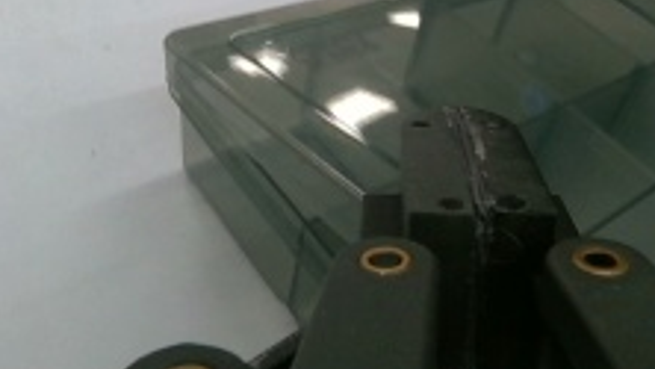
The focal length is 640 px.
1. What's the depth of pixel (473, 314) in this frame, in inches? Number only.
3.3
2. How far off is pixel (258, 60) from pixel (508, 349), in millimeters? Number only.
126
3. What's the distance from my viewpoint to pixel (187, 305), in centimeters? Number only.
17.5
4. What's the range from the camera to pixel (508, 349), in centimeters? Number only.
8.5
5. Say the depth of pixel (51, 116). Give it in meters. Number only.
0.215
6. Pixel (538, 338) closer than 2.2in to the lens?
No
